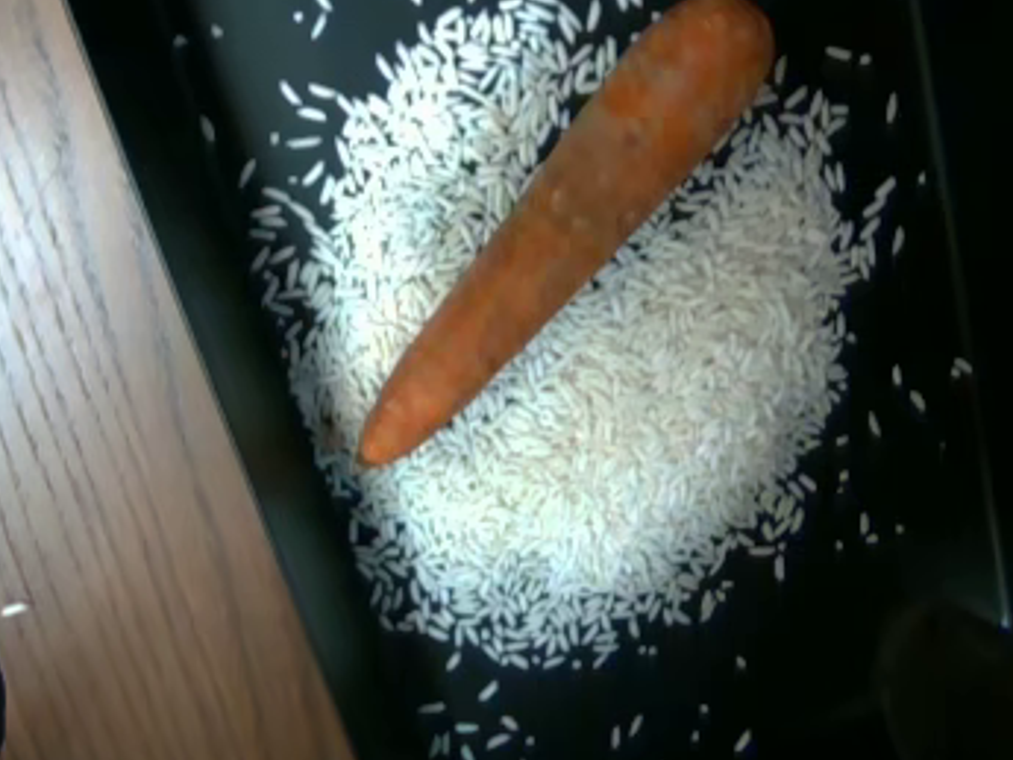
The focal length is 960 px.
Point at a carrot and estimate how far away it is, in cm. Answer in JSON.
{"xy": [673, 98], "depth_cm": 19.3}
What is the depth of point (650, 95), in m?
0.19
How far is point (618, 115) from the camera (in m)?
0.20
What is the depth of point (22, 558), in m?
0.23
